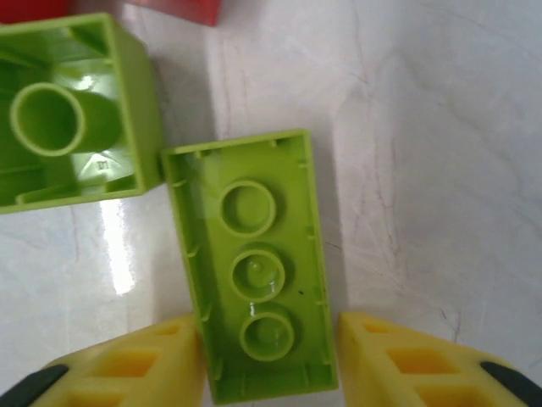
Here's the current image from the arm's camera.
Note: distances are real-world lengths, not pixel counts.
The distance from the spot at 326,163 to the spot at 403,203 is two centimetres.
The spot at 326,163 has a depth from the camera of eight centimetres.
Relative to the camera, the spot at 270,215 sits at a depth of eight centimetres.
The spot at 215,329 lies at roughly nine centimetres from the camera.
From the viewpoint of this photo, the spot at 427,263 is nine centimetres away.
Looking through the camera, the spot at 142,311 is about nine centimetres away.
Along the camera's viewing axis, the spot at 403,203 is nine centimetres out.
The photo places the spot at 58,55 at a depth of seven centimetres.
